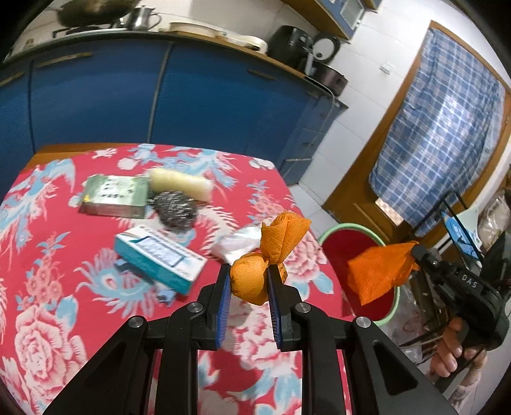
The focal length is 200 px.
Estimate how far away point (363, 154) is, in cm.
117.6
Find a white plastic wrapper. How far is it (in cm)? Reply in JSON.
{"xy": [231, 247], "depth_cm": 22.2}
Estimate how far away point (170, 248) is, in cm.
19.0
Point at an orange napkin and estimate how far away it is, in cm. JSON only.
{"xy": [286, 231], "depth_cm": 12.3}
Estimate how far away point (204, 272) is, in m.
0.21
